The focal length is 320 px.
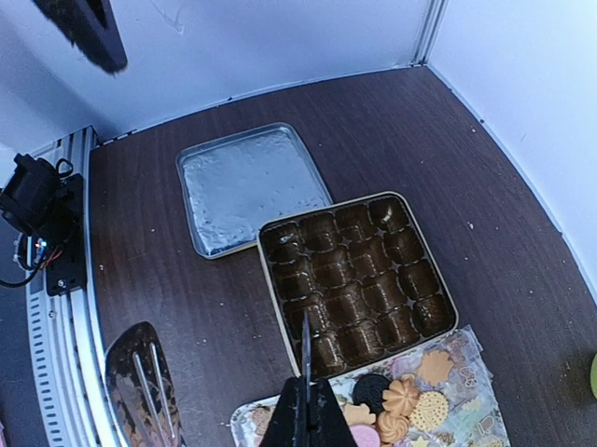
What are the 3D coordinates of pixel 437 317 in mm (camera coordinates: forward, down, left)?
(316, 105, -147)

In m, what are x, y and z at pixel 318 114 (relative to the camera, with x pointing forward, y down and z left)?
(0.509, -0.179, -0.026)

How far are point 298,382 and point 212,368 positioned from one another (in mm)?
285

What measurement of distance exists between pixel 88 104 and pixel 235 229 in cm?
37.2

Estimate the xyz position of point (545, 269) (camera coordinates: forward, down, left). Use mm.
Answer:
(391, 76, -379)

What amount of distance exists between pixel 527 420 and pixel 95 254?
0.631 meters

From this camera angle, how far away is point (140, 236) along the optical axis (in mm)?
391

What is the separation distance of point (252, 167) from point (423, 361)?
1.125ft

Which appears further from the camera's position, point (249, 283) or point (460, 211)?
point (460, 211)

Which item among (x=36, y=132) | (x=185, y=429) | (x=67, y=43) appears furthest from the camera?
(x=36, y=132)

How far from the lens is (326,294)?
0.340 m

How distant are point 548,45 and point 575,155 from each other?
185 millimetres

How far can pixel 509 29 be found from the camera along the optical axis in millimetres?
401

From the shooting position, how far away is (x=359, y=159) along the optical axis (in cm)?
46.6

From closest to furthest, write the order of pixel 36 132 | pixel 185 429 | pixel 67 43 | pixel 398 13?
pixel 185 429
pixel 67 43
pixel 36 132
pixel 398 13

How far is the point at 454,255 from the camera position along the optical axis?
39.8 cm

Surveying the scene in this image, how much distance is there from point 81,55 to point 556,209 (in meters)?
0.843

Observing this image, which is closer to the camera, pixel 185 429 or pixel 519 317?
pixel 185 429

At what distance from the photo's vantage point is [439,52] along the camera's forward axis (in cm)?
59.1

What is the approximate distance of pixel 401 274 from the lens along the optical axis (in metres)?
0.344

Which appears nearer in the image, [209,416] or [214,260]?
[209,416]

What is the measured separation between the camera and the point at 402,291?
335 millimetres

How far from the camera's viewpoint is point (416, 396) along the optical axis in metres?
0.292
